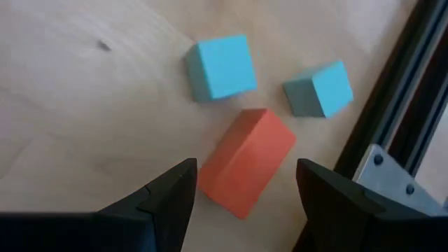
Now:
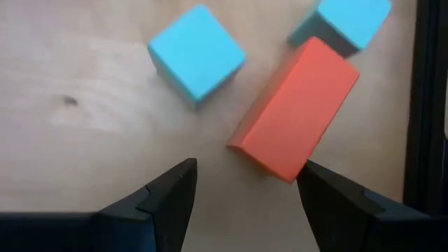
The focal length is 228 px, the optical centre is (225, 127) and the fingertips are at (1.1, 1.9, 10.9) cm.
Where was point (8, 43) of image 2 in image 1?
out of view
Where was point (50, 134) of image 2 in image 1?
[73, 64]
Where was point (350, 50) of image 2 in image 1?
[319, 114]
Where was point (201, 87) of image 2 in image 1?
[220, 92]
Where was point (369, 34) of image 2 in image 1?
[334, 109]
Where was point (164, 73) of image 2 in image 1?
[192, 65]
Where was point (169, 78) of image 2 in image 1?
[194, 71]
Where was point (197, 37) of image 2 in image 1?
[233, 56]
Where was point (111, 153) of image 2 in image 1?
[117, 104]
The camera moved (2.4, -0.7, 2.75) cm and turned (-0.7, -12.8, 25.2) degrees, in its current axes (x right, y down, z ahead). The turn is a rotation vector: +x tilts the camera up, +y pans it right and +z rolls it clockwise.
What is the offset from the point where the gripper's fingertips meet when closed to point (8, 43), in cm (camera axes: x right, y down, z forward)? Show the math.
Same point in image 1: out of view, so can't triangulate
Estimated depth ≈ 10.7 cm
Right of the camera = (x − centre x) × depth / focal length = (8 − 225) × 10.7 / 228 = -10.2 cm
Down from the camera = (y − centre y) × depth / focal length = (43 − 127) × 10.7 / 228 = -3.9 cm
Offset = (right, down, depth) − fingertips = (-10.2, -3.9, 10.7) − (1.1, 1.9, 10.9) = (-11.3, -5.8, -0.2) cm
Is that point where the fingertips would close? no
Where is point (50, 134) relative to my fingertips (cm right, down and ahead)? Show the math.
Same point in image 1: (73, 64)
Lens distortion: small
Corrected for the turn = (73, 64) rotated by (0.7, 12.8, -25.2) degrees = (126, 121)
Parallax in x = 126 − 50 = 76 px
Pixels from centre = 126 − 225 = -99 px
Depth = (focal length × move right − pixels from centre × move ahead) / parallax = (228 × 2.4 − (-99) × 2.75) / 76 = (547.2 − (-272.25)) / 76 = 819.45 / 76 = 10.8 cm
Right of the camera = (x − centre x) × depth / focal length = (50 − 225) × 10.8 / 228 = -8.3 cm
Down from the camera = (y − centre y) × depth / focal length = (134 − 127) × 10.8 / 228 = 0.3 cm
Offset = (right, down, depth) − fingertips = (-8.3, 0.3, 10.8) − (1.1, 1.9, 10.9) = (-9.4, -1.6, -0.1) cm
Is that point where the fingertips would close? no
